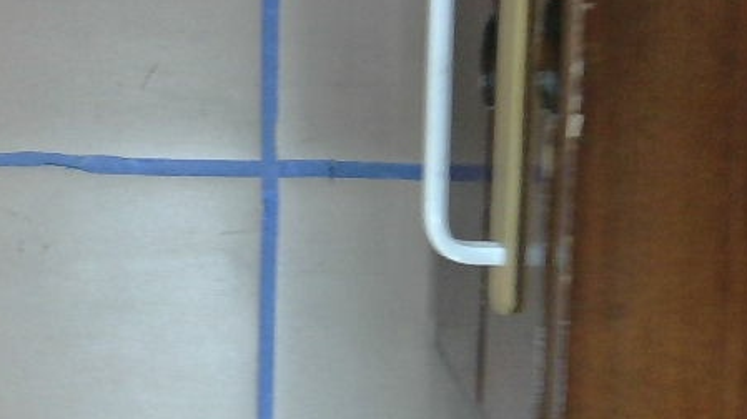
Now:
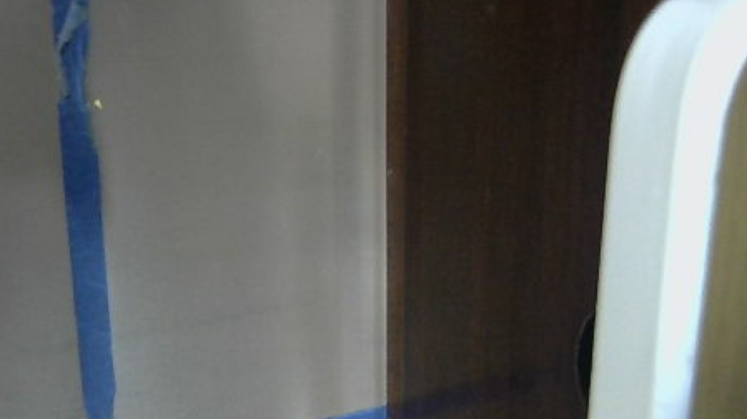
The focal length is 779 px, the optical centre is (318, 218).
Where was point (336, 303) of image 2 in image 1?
[409, 88]
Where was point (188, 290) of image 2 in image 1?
[321, 63]
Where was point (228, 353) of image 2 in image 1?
[341, 105]
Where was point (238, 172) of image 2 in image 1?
out of view
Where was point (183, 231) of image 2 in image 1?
[321, 29]
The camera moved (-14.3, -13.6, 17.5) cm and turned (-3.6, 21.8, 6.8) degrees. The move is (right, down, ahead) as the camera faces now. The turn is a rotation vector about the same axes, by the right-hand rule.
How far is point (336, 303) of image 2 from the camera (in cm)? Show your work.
In image 1: (409, 88)
Lens distortion: small
Corrected for the turn = (409, 88) rotated by (3.6, -21.8, -6.8) degrees = (87, 39)
Disparity in y = 39 - 303 = -264 px
Pixels from centre = 39 - 218 = -179 px
Depth = (focal length * move down - pixels from centre * move ahead) / disparity = (779 * (-13.6) - (-179) * 17.5) / (-264) = (-10594.4 - (-3132.5)) / (-264) = -7461.9 / (-264) = 28.3 cm
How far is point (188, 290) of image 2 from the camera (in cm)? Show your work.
In image 1: (321, 63)
Lens distortion: small
Corrected for the turn = (321, 63) rotated by (3.6, -21.8, -6.8) degrees = (-16, 16)
Disparity in y = 16 - 290 = -274 px
Pixels from centre = 16 - 218 = -202 px
Depth = (focal length * move down - pixels from centre * move ahead) / disparity = (779 * (-13.6) - (-202) * 17.5) / (-274) = (-10594.4 - (-3535)) / (-274) = -7059.4 / (-274) = 25.8 cm
